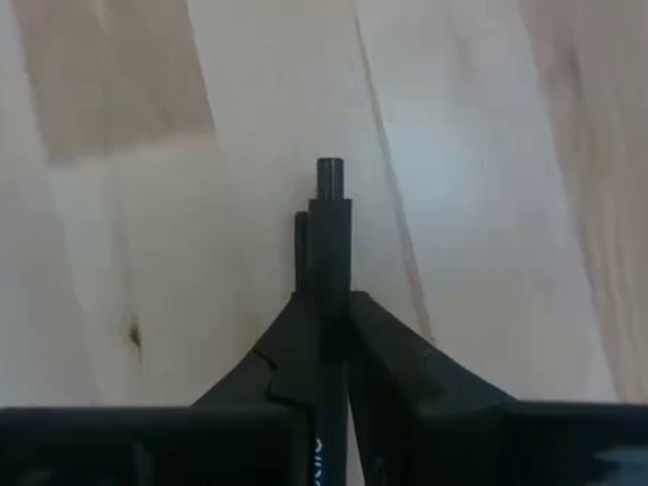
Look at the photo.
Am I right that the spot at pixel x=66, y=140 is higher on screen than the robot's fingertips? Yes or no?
yes

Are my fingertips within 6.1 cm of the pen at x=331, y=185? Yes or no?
yes

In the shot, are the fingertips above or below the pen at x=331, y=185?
below

